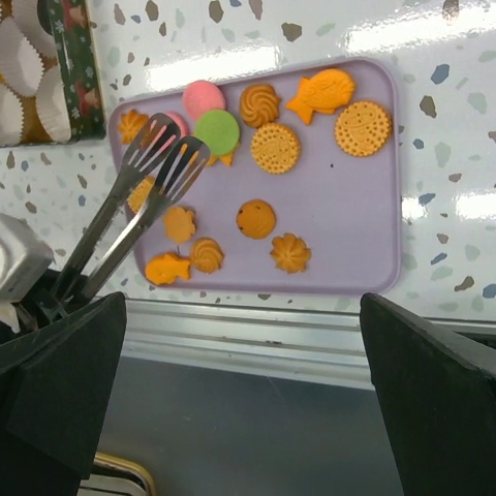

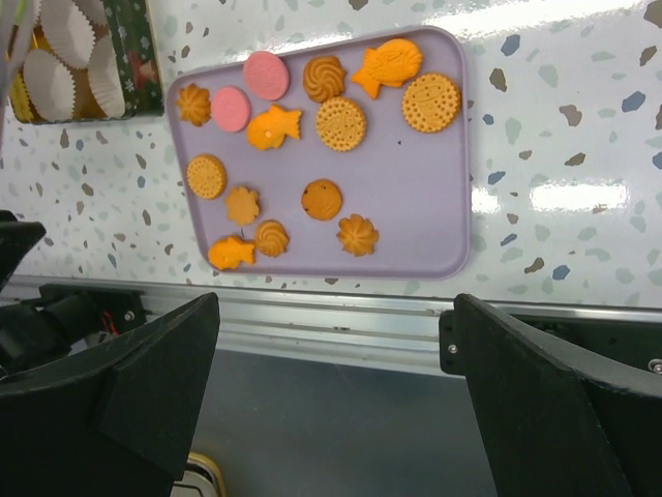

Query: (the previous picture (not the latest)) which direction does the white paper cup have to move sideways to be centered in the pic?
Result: right
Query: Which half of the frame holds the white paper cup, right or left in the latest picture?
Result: left
